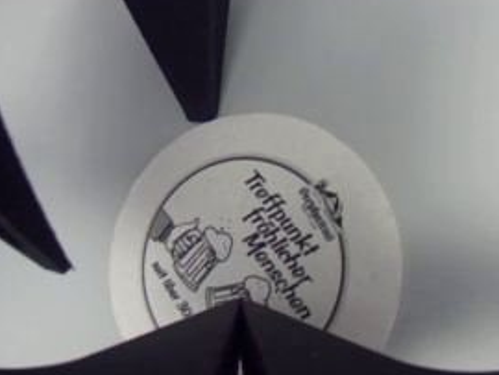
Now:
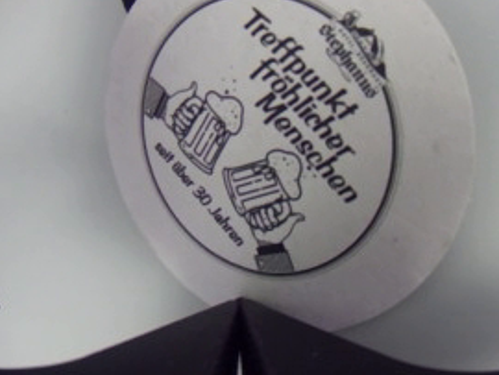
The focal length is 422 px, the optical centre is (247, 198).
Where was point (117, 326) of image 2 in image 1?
hidden
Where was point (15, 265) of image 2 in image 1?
[0, 305]
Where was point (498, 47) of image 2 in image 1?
[446, 122]
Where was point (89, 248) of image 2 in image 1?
[68, 296]
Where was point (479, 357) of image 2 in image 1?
out of view
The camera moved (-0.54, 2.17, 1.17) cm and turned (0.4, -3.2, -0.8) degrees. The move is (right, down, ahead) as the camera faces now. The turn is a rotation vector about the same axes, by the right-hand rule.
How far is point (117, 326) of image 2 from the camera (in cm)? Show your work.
Same point in image 1: hidden, so can't triangulate
Depth ≈ 13.7 cm
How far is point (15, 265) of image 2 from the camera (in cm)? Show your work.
Same point in image 1: (0, 305)
Lens distortion: too large to triangulate
Depth ≈ 17.4 cm
